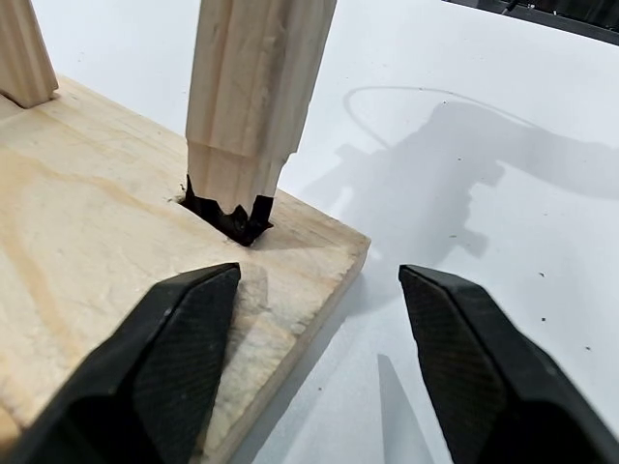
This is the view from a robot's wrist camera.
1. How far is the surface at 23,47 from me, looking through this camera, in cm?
13.9
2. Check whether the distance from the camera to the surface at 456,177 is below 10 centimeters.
No.
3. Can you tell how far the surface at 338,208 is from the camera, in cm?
15.6
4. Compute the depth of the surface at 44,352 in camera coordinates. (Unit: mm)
82
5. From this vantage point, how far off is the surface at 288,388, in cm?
10.0
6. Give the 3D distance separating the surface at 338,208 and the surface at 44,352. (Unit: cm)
12.7
